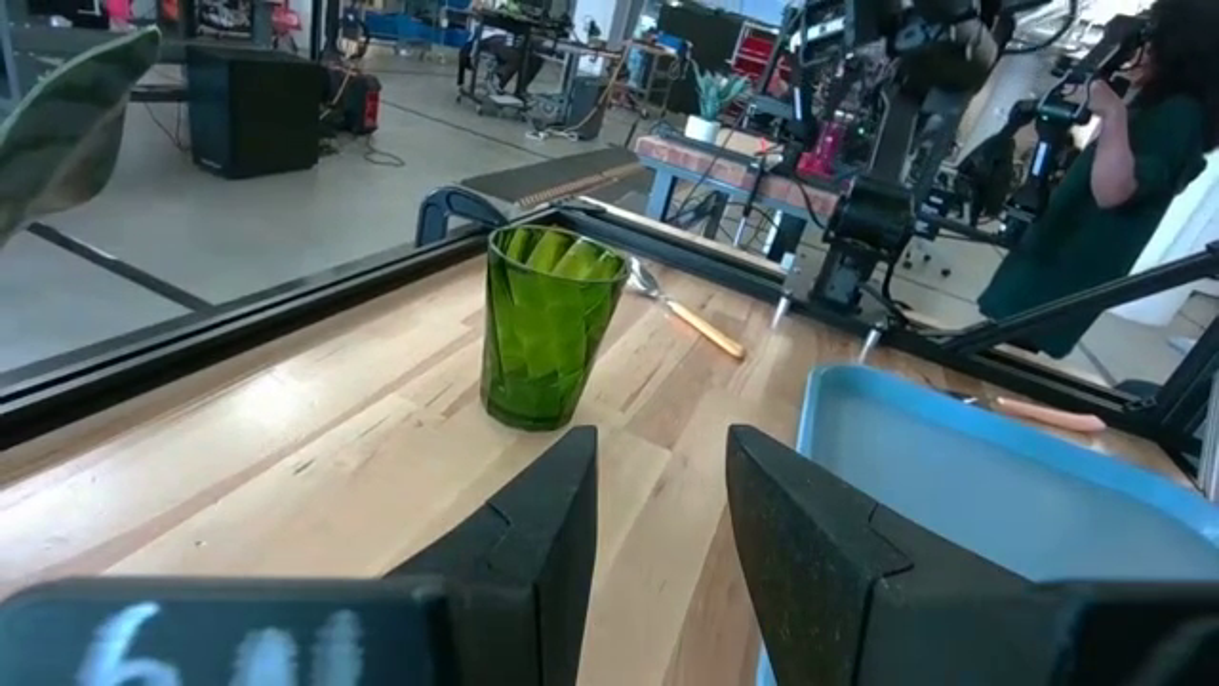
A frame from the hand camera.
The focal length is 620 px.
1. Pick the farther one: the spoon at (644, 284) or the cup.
The spoon
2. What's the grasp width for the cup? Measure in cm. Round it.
Approximately 7 centimeters
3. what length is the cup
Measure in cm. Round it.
Approximately 14 centimeters
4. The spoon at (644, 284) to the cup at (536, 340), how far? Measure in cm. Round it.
Approximately 33 centimeters
